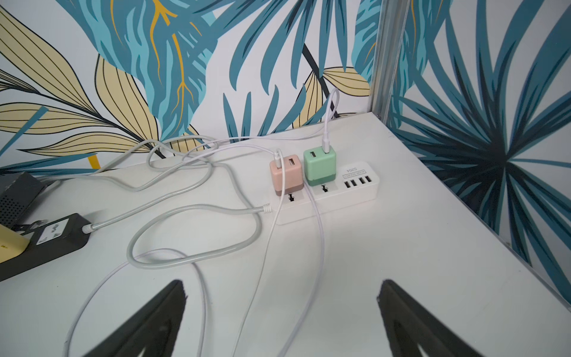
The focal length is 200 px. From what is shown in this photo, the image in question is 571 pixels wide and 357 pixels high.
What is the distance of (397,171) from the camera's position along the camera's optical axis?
0.329 m

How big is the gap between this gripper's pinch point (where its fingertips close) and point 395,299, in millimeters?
48

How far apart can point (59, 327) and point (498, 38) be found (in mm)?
616

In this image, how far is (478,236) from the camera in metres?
0.240

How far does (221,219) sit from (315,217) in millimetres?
146

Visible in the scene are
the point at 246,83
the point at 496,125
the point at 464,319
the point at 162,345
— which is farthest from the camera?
the point at 246,83

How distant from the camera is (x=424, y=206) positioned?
277 mm

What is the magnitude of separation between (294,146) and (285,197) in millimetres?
159

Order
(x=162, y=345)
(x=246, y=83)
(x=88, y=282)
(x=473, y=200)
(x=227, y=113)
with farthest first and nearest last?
(x=227, y=113) → (x=246, y=83) → (x=473, y=200) → (x=88, y=282) → (x=162, y=345)

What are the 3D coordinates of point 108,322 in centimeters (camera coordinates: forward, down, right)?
(23.7, 16.3, -20.5)

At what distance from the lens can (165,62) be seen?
1.247 feet

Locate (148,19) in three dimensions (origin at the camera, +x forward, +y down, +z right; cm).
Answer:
(33.9, -24.7, -22.5)

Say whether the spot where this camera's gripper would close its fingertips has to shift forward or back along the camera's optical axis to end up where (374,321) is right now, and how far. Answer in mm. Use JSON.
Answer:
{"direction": "forward", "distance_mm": 104}

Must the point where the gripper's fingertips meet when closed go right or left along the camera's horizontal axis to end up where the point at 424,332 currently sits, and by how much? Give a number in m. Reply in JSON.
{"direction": "right", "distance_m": 0.047}

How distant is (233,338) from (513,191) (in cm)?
37.5

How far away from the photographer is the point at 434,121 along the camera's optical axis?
353 mm

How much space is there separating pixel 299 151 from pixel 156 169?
1.012 ft

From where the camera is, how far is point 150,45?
0.361 metres

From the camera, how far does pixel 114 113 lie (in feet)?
1.371

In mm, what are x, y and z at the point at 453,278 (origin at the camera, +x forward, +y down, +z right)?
(214, 103, 185)

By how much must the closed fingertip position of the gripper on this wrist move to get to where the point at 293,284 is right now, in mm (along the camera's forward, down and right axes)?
(139, 68, 14)

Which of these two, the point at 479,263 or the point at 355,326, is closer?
the point at 355,326

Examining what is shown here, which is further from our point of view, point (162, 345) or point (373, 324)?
point (373, 324)

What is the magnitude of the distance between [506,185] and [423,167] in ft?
0.307

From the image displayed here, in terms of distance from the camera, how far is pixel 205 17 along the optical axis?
351 mm

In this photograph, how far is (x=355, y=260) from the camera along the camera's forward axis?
0.242 m

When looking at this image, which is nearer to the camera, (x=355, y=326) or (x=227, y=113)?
(x=355, y=326)
